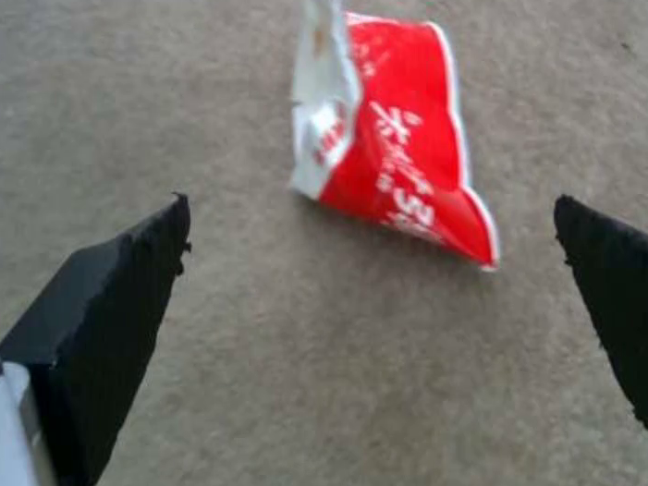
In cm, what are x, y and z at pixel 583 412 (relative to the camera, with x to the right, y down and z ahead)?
(11.8, 5.8, 20.1)

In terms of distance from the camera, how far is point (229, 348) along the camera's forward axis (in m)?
0.221

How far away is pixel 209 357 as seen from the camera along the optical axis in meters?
0.219

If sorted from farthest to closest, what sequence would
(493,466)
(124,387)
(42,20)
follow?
(42,20), (493,466), (124,387)

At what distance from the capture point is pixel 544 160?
0.273 meters

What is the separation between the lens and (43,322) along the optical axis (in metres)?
0.080

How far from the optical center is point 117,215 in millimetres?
262

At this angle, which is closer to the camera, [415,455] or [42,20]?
[415,455]

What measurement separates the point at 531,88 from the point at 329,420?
225 millimetres

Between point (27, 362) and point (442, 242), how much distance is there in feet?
0.577

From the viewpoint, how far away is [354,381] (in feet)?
0.695

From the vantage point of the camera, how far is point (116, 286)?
90 mm

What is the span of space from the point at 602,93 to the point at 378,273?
0.198 m

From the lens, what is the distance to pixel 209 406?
0.682ft

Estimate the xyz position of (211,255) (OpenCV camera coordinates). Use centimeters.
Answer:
(-6.1, 0.5, 24.8)

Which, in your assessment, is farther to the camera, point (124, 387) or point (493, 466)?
point (493, 466)

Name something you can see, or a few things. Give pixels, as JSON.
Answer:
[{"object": "crushed red paper cup", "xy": [393, 152]}]

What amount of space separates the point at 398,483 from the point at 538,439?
0.064 m
